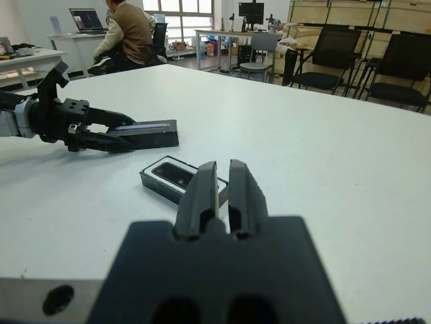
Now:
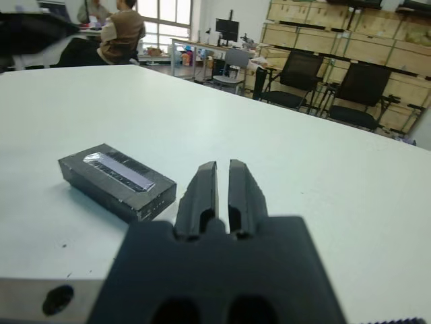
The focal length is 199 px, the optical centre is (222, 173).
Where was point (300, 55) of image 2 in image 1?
[334, 30]
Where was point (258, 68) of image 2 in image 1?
[288, 50]
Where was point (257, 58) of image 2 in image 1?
[285, 39]
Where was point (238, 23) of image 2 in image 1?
[262, 4]
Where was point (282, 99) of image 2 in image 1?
[316, 81]
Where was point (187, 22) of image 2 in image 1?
[209, 11]
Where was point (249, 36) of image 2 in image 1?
[275, 17]
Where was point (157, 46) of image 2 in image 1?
[182, 40]
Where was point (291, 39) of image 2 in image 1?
[322, 14]
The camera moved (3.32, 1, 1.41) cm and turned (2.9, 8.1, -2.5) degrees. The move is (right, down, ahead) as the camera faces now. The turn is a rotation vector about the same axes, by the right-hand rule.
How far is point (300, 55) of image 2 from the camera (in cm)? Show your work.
Match in image 1: (334, 30)
Lens distortion: small
Without the rotation = (334, 30) rotated by (-2.9, -8.1, 2.5) degrees = (302, 57)
Parallax in x = 302 - 300 = 2 px, too small to triangulate
Depth by eye ≈ 233.1 cm
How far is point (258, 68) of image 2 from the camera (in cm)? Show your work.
Match in image 1: (288, 50)
Lens distortion: small
Without the rotation = (288, 50) rotated by (-2.9, -8.1, 2.5) degrees = (261, 70)
Parallax in x = 261 - 258 = 3 px, too small to triangulate
Depth by eye ≈ 235.2 cm
